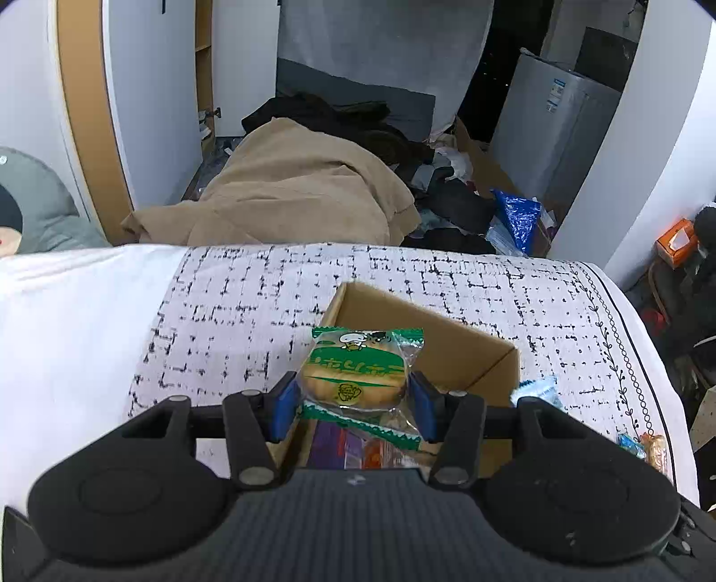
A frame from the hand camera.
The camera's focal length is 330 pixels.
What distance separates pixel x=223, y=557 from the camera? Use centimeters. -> 3.7 centimeters
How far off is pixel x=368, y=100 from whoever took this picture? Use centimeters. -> 151.0 centimeters
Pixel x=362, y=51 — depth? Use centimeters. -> 136.4 centimeters
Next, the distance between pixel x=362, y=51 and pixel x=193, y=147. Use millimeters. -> 976 millimeters
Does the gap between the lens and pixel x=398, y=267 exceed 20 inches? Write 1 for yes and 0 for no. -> 0
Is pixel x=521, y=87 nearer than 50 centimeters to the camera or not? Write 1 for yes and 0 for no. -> 0
